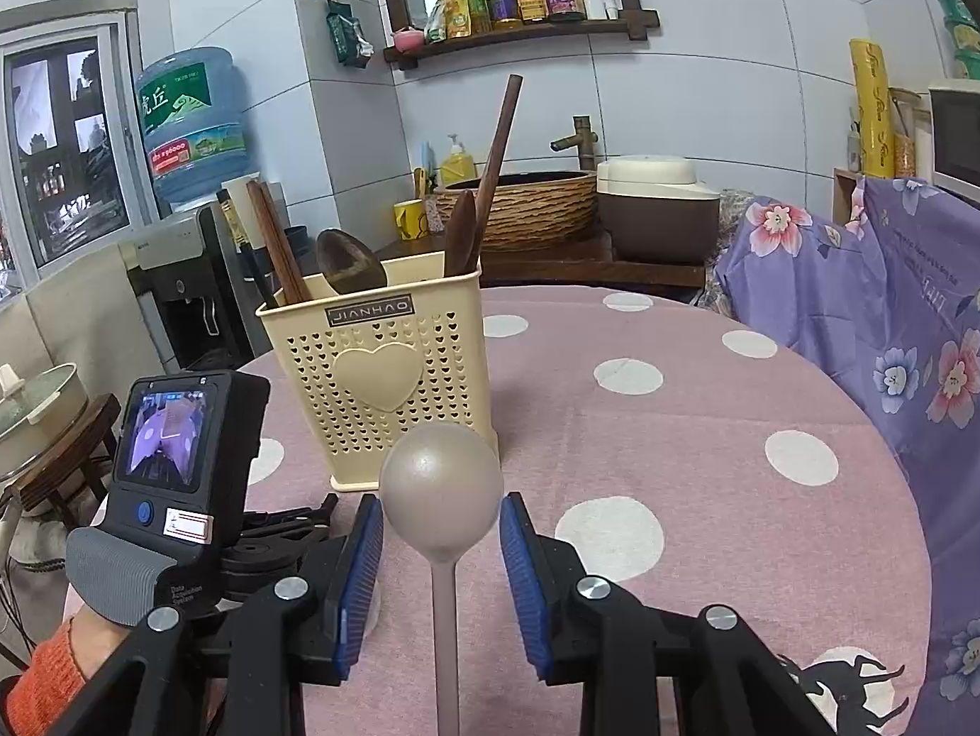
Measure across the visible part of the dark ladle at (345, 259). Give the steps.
Actual span ≈ 3.2 cm
Opposite edges: (318, 264), (375, 254)
Span in the image = √((375 - 318)² + (264 - 254)²) = 58 px
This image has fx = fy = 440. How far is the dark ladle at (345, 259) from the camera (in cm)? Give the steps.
Distance from the camera = focal length · actual span / span in the image = 440 · 3.2 / 58 = 24.3 cm
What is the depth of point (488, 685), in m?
0.184
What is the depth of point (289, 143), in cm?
89.5
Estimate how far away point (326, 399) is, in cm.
28.7
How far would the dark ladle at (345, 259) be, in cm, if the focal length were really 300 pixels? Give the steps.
Distance from the camera = focal length · actual span / span in the image = 300 · 3.2 / 58 = 16.6 cm
